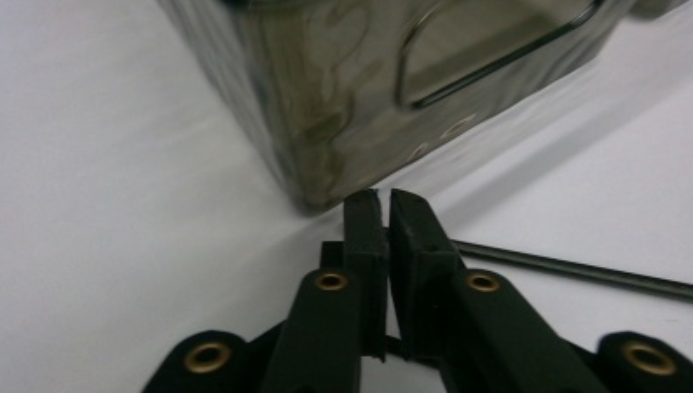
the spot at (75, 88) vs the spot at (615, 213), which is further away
the spot at (75, 88)
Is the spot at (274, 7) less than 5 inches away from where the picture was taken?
yes
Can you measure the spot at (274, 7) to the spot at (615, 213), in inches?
approximately 5.1 inches
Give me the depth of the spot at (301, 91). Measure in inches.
approximately 3.2 inches
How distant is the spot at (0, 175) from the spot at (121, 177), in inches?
approximately 1.9 inches
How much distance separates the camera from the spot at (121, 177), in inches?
approximately 5.7 inches
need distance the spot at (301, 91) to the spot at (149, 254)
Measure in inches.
approximately 3.4 inches
